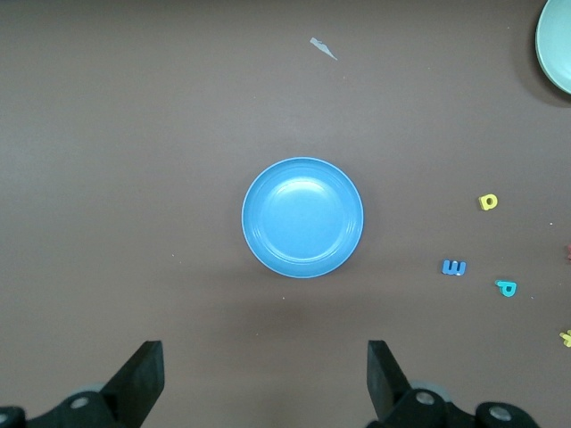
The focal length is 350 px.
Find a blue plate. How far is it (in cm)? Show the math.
Pixel: (302, 218)
Opposite edges: (241, 218), (363, 218)
Span in the image = 363 - 241 = 122 px
Real span: about 19.9 cm
Distance from the camera = focal length * real span / span in the image = 350 * 19.9 / 122 = 57.1 cm
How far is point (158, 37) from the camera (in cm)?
57.1
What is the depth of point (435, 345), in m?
0.596
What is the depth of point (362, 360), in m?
0.604
